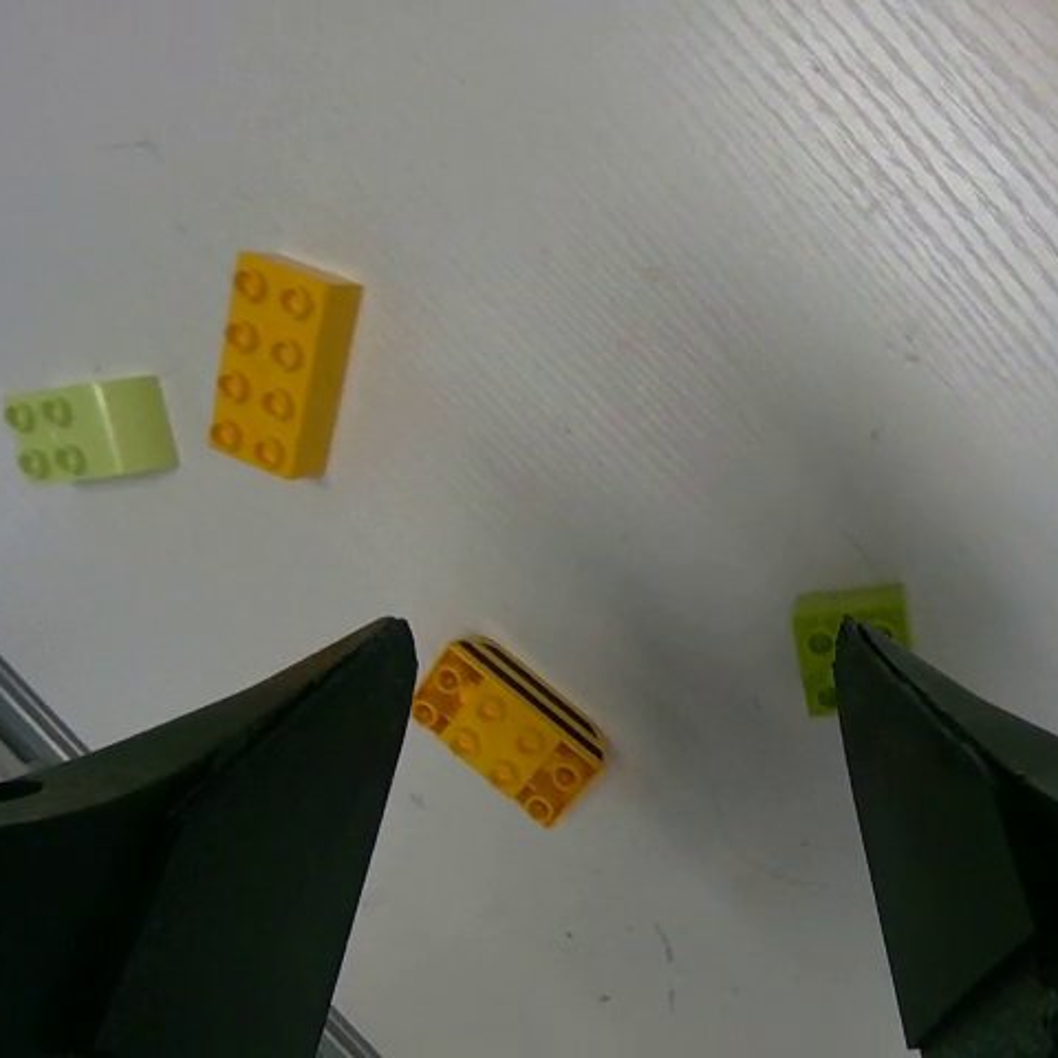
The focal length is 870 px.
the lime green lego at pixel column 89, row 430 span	4.9 centimetres
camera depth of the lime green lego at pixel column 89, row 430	28.6 centimetres
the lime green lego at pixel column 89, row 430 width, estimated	3.1 centimetres
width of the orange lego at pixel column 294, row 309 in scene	3.6 centimetres
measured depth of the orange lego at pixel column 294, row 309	25.6 centimetres
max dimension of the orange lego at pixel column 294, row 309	6.4 centimetres
